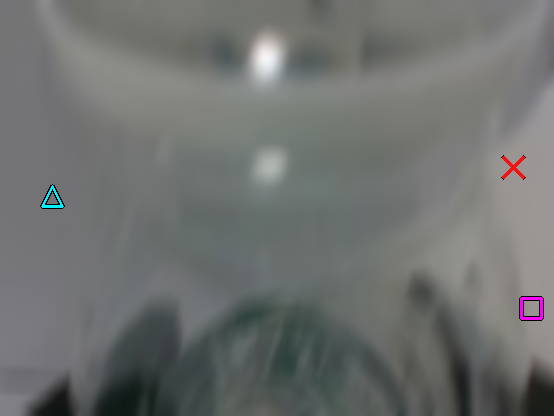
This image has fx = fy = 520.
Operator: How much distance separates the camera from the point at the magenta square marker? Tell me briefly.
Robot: The point at the magenta square marker sits about 26.8 cm away.
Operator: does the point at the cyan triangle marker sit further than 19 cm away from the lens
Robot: yes
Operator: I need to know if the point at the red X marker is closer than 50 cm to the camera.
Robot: yes
